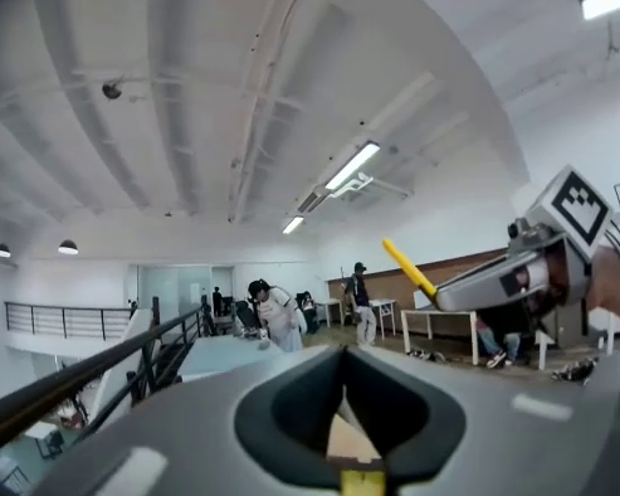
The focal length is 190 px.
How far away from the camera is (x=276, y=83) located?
176.0 cm

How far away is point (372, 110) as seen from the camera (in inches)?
84.73

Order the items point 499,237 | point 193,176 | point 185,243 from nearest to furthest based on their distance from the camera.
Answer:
point 499,237 < point 193,176 < point 185,243

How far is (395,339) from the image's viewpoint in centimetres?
331.0

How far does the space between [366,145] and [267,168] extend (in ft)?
6.665

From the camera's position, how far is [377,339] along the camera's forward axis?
3500mm

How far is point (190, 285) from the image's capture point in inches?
232.50

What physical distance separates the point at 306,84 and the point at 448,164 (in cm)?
258.0

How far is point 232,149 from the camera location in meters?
2.989

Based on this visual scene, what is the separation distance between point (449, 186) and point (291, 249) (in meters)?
4.784

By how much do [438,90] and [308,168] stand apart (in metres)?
2.476

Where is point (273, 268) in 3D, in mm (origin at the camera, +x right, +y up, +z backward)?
(-1145, -645, -5940)

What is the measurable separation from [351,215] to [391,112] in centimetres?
309.6

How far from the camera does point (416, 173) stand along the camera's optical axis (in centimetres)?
317.3

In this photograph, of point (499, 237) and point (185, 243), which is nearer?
point (499, 237)

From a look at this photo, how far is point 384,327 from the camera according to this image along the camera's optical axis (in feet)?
12.911

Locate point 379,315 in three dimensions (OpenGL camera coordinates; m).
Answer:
(1.521, -1.521, -3.907)

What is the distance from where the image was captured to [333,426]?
1.707ft

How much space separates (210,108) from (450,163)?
3792mm

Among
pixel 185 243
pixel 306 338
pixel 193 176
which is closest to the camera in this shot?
pixel 193 176

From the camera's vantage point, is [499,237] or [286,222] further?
[286,222]

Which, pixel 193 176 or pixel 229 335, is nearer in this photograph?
pixel 229 335

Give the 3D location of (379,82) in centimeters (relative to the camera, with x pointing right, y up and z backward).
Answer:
(74.3, 198.3, -174.1)
